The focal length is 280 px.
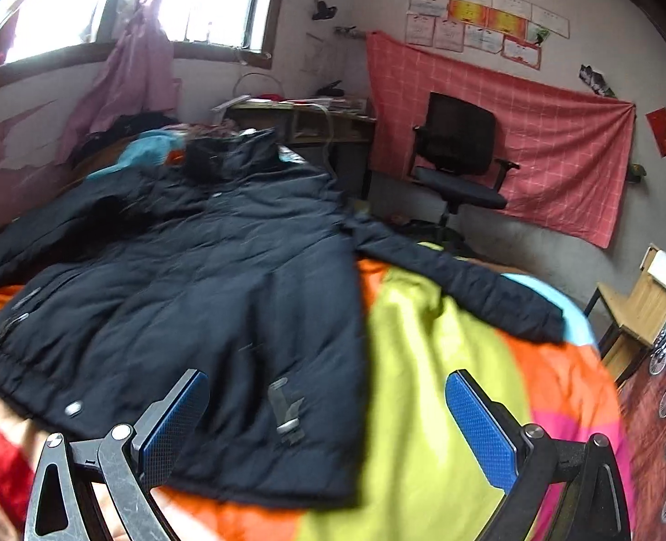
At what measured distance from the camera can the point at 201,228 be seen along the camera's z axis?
46.9 centimetres

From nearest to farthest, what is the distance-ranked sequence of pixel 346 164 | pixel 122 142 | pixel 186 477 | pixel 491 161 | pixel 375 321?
pixel 186 477, pixel 375 321, pixel 122 142, pixel 491 161, pixel 346 164

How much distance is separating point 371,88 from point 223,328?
74.37 inches

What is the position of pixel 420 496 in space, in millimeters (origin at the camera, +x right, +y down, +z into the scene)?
(67, 166, 151)

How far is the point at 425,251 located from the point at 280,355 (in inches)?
12.44

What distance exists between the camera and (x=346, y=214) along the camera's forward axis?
512 millimetres

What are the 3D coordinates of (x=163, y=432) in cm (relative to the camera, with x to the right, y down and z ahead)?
(-5.3, 4.9, 6.5)

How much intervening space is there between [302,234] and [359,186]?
62.16 inches

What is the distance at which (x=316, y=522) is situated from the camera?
0.136m

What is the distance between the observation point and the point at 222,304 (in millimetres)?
272

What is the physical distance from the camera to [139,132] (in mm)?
666

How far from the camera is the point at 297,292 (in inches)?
12.38

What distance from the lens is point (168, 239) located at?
0.441m

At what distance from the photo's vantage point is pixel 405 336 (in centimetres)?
30.2

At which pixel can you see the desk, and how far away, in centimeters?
[305,110], 92.1 centimeters

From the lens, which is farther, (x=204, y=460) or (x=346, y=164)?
(x=346, y=164)

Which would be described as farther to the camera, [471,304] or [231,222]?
[231,222]

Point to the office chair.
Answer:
(461, 165)

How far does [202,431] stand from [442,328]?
0.961ft
